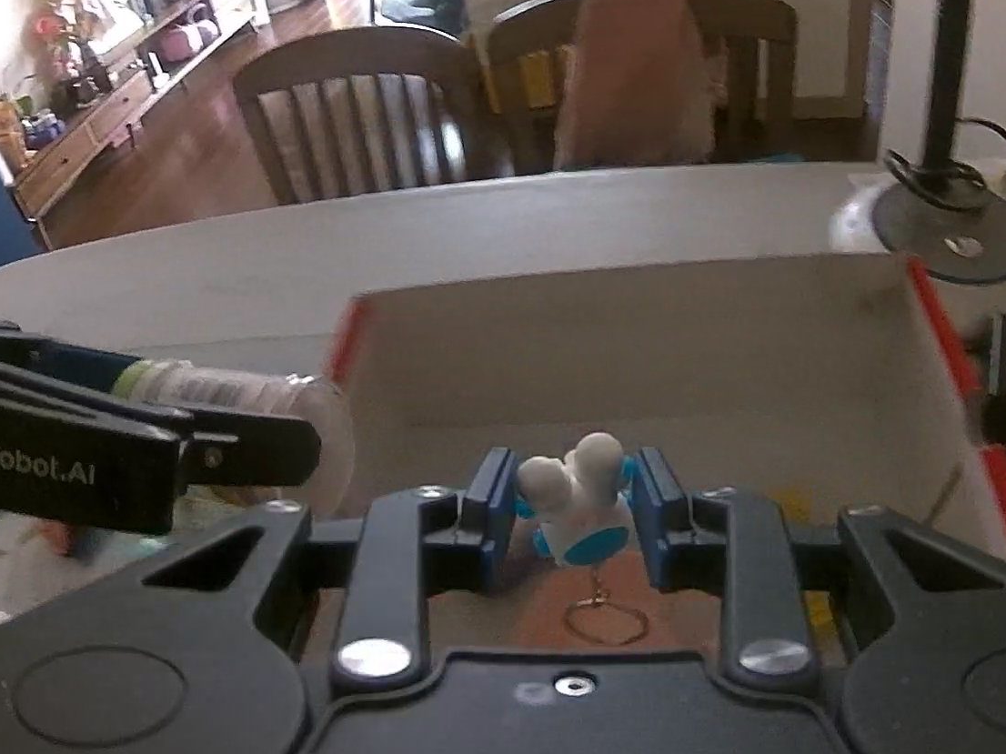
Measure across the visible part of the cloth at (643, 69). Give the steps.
Actual span ≈ 19.9 cm
Opposite edges: (571, 69), (708, 69)
Apparent span = 708 - 571 = 137 px
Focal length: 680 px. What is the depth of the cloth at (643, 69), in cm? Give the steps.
Distance from the camera = focal length * actual span / apparent span = 680 * 19.9 / 137 = 98.8 cm
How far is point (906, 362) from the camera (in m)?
0.306
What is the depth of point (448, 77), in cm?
90.5
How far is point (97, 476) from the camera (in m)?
0.100
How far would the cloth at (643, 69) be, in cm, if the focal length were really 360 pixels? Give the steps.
Distance from the camera = focal length * actual span / apparent span = 360 * 19.9 / 137 = 52.3 cm
